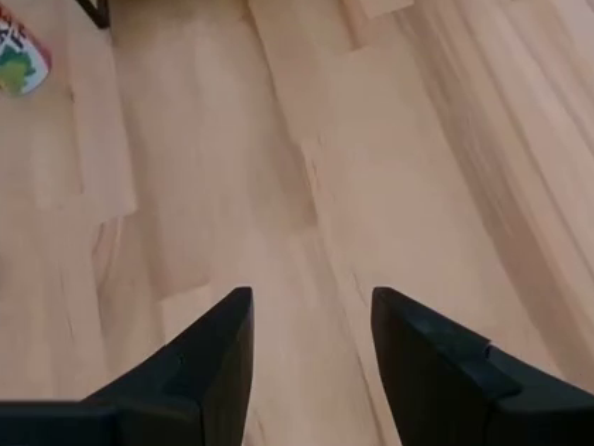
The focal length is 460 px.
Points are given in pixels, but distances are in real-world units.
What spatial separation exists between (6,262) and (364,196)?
307 millimetres

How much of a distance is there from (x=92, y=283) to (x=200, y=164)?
0.130 m

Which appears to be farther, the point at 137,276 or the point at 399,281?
the point at 137,276

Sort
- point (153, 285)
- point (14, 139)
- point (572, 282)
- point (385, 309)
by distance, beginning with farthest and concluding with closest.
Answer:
point (14, 139) → point (153, 285) → point (572, 282) → point (385, 309)

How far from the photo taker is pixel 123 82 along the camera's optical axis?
0.421 m

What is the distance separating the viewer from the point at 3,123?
1.408ft

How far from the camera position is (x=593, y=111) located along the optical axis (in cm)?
34.6

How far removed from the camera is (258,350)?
1.074 ft

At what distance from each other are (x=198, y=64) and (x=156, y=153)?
3.67 inches

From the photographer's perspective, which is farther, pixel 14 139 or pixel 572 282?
pixel 14 139

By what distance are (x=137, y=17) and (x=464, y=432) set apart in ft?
1.570

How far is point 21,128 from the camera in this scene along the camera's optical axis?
1.392 feet

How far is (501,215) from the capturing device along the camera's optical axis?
0.332 m

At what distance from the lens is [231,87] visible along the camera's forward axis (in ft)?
1.317

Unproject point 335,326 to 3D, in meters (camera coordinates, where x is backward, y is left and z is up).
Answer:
(-0.325, -0.027, -0.073)

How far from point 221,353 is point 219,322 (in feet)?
0.045

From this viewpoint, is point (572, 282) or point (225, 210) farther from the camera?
point (225, 210)

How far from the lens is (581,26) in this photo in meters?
0.369

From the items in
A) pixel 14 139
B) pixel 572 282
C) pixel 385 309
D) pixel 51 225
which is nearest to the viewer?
pixel 385 309

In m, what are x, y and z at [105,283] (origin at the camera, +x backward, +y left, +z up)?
(-0.361, 0.154, -0.049)

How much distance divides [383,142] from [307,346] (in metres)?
0.166

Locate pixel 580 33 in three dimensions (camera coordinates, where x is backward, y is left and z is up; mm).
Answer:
(-367, -220, 148)

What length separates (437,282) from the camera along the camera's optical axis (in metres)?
0.324
